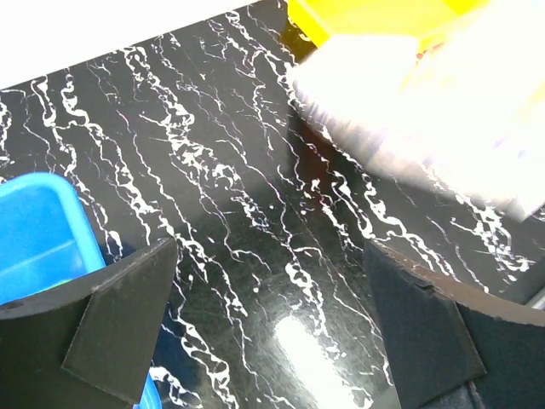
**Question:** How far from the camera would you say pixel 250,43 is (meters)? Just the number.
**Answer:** 0.641

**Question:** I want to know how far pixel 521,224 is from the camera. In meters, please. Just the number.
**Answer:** 0.532

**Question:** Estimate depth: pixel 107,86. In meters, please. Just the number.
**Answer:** 0.570

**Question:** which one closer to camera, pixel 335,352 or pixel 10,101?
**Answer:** pixel 335,352

